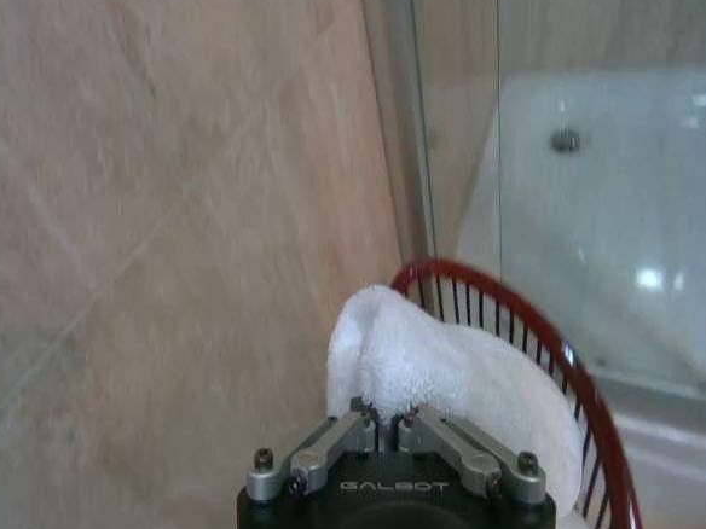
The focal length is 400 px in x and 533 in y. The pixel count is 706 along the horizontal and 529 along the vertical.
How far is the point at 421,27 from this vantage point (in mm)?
360

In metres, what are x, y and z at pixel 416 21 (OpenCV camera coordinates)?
(0.058, -0.165, 0.360)

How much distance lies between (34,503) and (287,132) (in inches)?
8.35

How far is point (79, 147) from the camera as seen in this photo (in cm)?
17.3

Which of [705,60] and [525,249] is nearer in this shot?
[705,60]

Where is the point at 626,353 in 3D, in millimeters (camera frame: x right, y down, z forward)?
(317, 77, 445)

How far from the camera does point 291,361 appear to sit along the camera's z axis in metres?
0.326

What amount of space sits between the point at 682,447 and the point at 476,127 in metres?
0.399

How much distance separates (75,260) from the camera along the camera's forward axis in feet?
0.581

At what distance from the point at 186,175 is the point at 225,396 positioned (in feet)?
0.370

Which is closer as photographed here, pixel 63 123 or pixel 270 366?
pixel 63 123

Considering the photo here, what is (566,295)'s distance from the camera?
1.453ft

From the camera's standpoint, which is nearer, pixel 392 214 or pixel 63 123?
pixel 63 123

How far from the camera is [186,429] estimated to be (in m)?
0.240

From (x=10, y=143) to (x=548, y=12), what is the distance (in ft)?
1.365

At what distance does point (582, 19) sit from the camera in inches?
14.70

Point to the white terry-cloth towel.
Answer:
(453, 368)

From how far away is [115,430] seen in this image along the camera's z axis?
20.1cm
